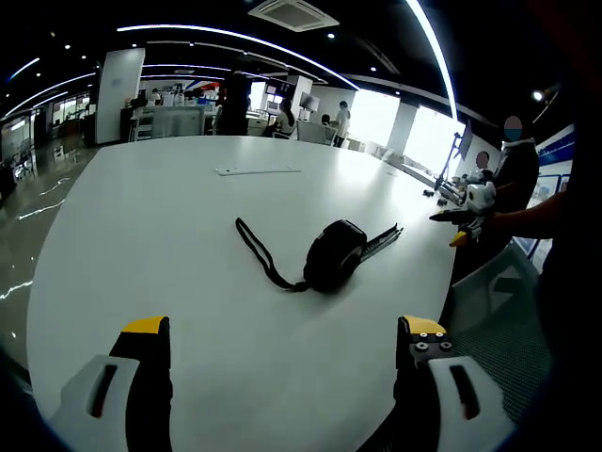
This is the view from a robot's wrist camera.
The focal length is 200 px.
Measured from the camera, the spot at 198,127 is 1371 mm away.
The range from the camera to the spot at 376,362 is 176 mm.
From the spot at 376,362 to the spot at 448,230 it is 741 mm.
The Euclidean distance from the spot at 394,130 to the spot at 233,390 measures 6261 mm.
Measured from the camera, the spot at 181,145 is 692 mm away.
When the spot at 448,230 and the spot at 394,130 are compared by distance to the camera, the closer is the spot at 448,230.
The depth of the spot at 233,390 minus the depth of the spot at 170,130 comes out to -1100 mm.
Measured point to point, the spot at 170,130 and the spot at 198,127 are 248 mm apart.
